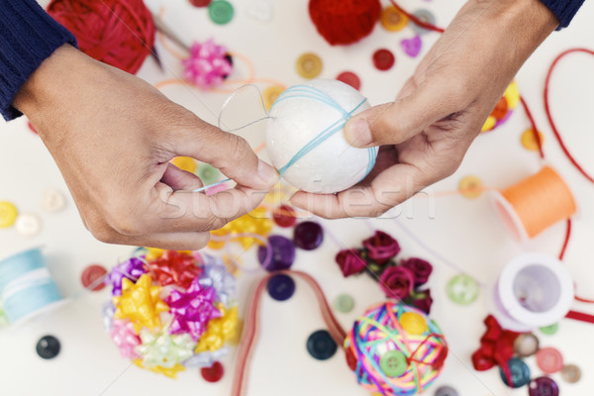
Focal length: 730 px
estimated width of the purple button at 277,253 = 2.7 cm
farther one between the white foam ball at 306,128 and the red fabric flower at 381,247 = the red fabric flower
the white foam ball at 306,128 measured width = 6.7 cm
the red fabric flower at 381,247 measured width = 2.6 cm
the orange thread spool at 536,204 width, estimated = 3.9 cm
